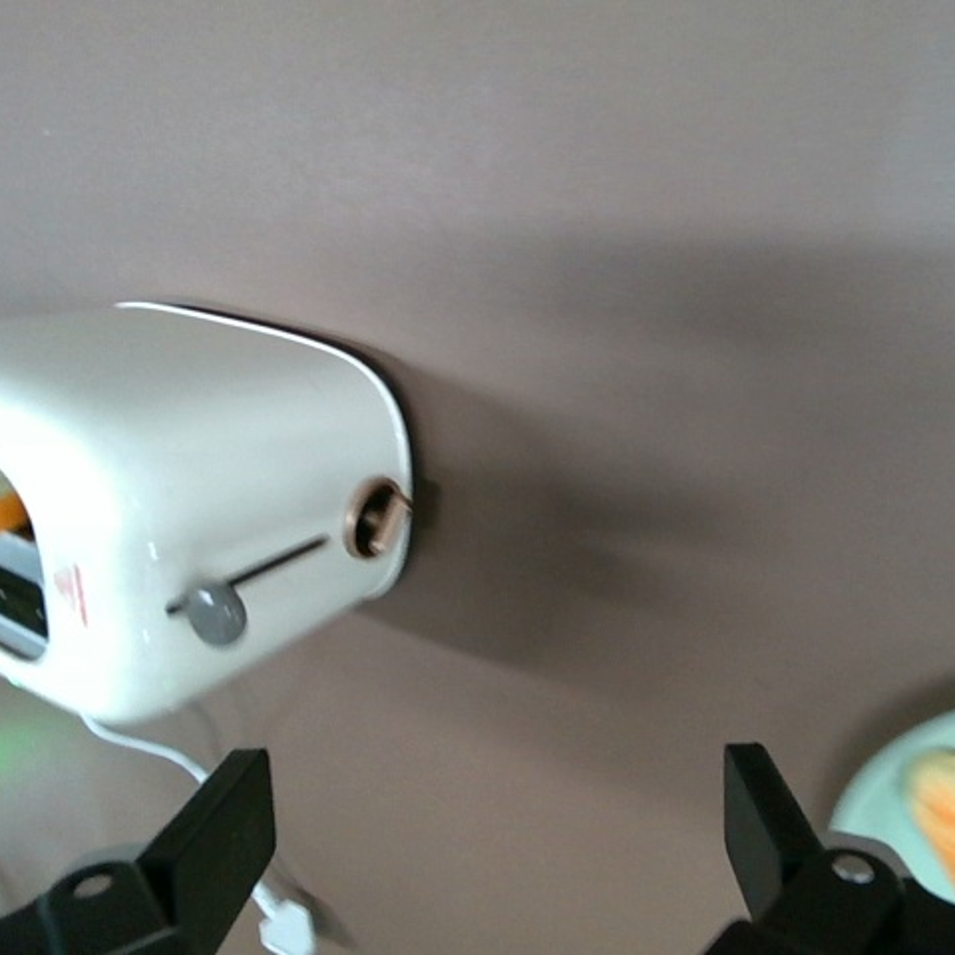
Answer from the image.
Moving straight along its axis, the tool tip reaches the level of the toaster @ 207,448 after 13.0 cm.
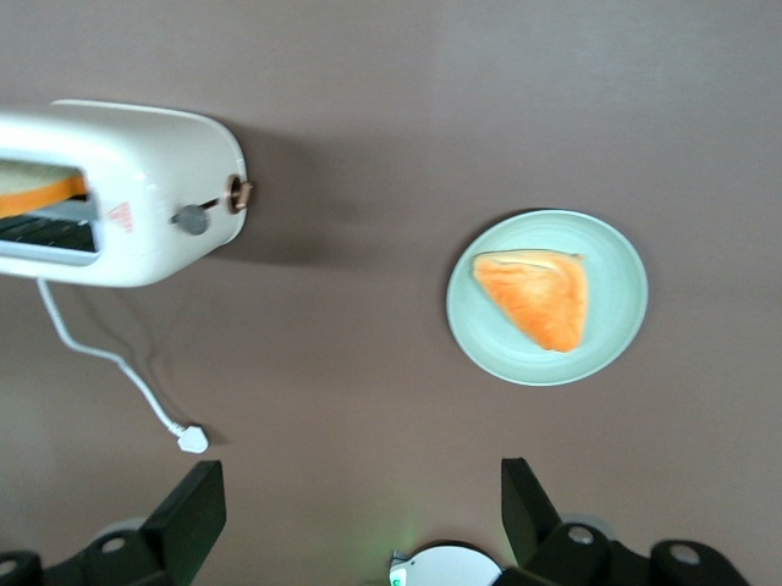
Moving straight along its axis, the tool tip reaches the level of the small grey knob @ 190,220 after 22.1 cm.
